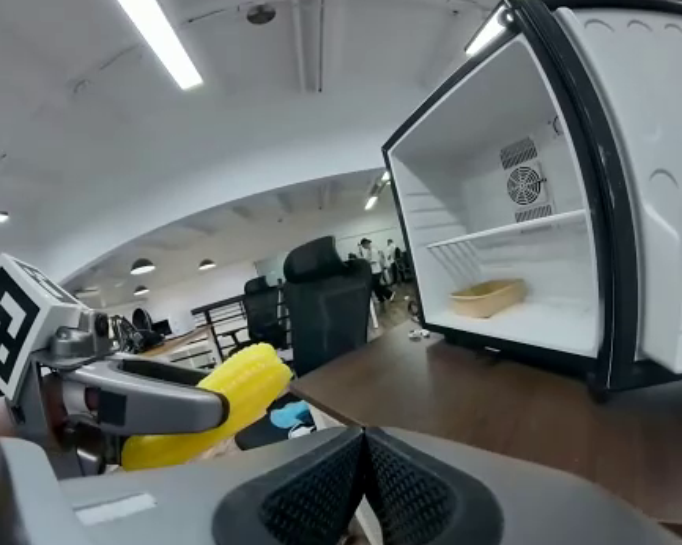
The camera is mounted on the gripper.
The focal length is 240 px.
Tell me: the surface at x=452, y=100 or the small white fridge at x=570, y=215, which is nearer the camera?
The small white fridge at x=570, y=215
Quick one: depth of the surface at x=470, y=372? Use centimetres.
About 35.6 cm
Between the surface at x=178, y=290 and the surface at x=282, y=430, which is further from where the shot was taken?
The surface at x=178, y=290
